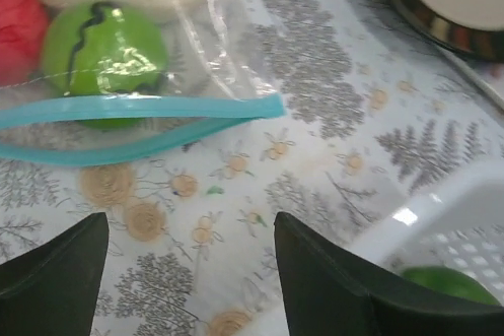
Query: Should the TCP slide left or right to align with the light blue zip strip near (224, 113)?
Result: Right.
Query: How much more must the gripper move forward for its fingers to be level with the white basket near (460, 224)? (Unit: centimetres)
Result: 5.5 cm.
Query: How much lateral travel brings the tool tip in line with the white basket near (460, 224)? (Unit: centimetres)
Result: 17.1 cm right.
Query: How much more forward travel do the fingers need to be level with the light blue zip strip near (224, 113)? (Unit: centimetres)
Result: 10.9 cm.
